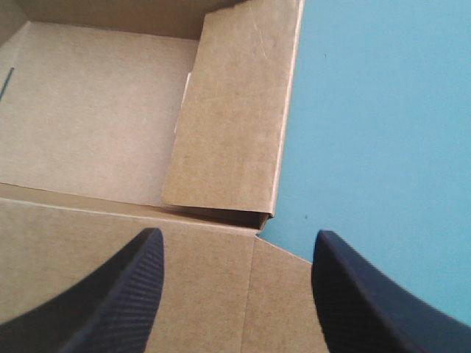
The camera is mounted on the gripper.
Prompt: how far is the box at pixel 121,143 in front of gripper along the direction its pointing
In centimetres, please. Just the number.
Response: 22.9

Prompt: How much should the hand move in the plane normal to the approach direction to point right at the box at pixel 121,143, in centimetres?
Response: left by 11.0 and down by 3.6

